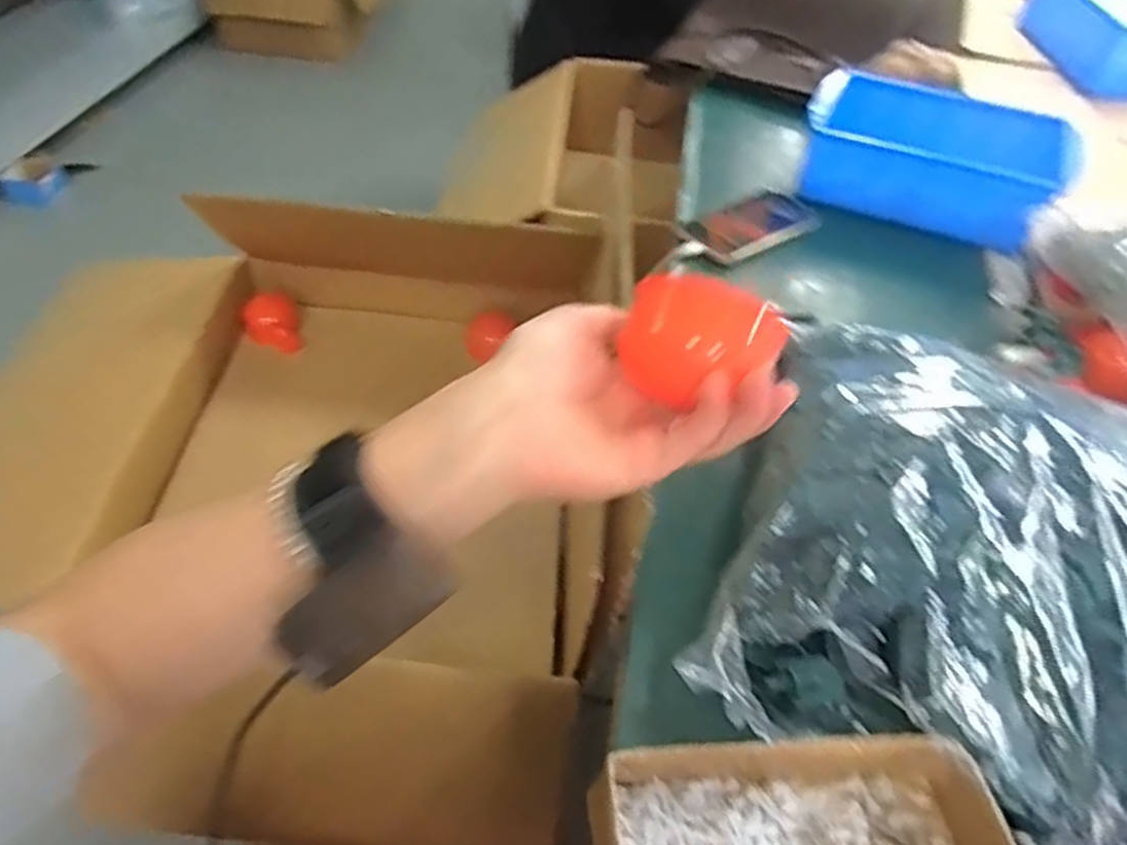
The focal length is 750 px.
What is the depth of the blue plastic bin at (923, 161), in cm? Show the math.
Edge pixels: (807, 115), (1074, 182)
True span ~ 29.9 cm
Span in pixels = sqrt((1074 - 807)**2 + (182 - 115)**2) = 275 px
Depth = focal length * true span / span in pixels = 750 * 29.9 / 275 = 81.5 cm
